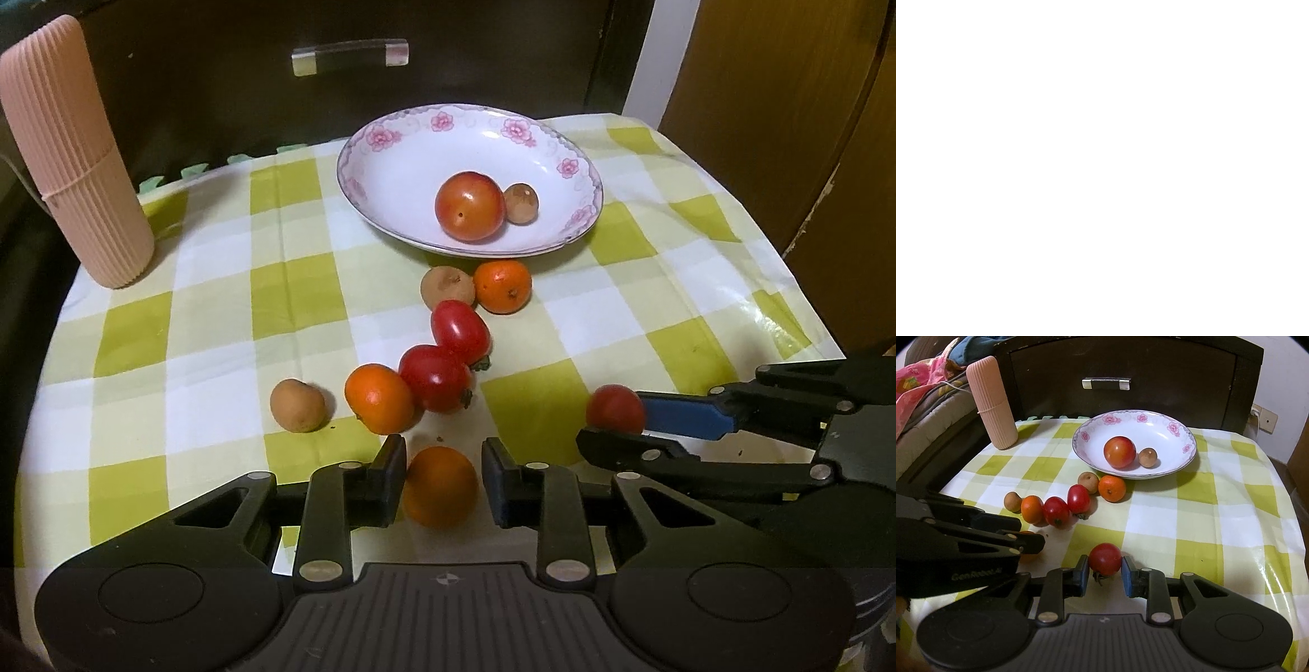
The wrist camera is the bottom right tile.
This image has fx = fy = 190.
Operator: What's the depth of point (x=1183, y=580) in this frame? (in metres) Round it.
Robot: roughly 0.08m
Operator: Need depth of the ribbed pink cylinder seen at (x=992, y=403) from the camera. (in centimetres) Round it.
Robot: roughly 25cm
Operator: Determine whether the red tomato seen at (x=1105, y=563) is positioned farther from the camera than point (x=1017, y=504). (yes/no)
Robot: no
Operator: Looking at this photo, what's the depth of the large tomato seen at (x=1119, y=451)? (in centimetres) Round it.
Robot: roughly 24cm
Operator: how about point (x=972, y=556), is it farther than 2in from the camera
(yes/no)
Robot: yes
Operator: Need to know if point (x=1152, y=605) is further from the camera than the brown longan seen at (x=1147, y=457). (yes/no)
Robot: no
